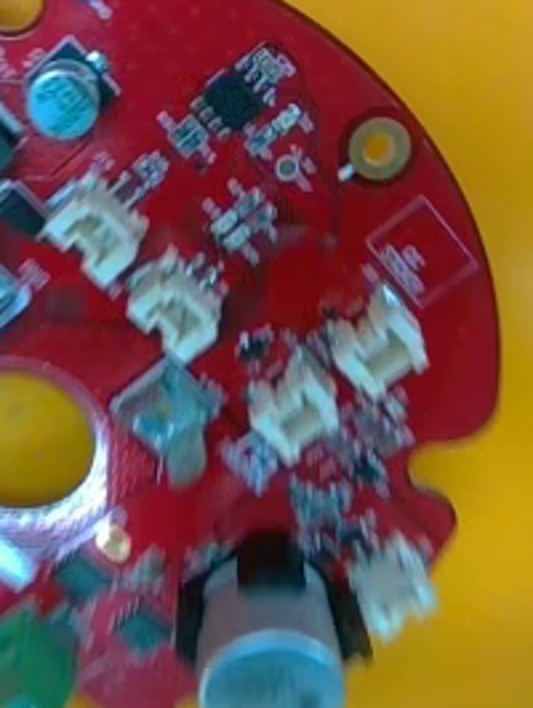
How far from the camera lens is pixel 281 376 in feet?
0.368

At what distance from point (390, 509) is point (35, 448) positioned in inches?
1.63

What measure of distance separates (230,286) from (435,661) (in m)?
0.067

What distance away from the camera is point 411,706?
0.146 meters

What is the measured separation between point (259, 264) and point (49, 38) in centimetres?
3.0

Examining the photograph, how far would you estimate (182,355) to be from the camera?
0.342 ft

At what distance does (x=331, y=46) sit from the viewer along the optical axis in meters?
0.101

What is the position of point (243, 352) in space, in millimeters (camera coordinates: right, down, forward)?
(-2, 0, 110)

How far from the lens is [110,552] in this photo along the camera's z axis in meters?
0.120

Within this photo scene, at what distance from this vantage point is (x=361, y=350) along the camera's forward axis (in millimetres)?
112

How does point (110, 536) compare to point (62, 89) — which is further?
point (110, 536)

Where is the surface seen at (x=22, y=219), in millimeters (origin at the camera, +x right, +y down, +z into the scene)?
(-24, -13, 102)

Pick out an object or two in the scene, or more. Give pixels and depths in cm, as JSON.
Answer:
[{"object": "board", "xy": [54, 363], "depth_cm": 10.9}]

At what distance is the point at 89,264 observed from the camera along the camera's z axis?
0.339 feet

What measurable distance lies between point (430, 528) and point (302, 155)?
0.048m

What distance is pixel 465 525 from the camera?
5.41 inches

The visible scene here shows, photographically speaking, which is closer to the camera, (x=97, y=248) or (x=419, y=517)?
(x=97, y=248)
